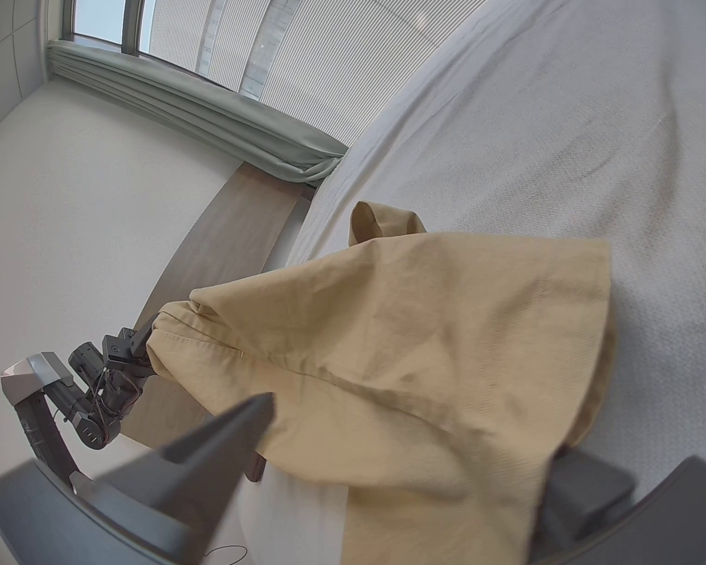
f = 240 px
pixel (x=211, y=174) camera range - 1.143 meters
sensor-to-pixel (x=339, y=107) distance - 1.054 meters
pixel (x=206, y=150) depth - 1.165 meters
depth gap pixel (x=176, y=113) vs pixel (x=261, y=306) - 0.766 meters
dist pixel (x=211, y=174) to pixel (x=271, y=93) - 0.549 meters
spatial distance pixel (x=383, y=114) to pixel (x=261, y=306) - 0.927 meters
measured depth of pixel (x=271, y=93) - 1.021 meters
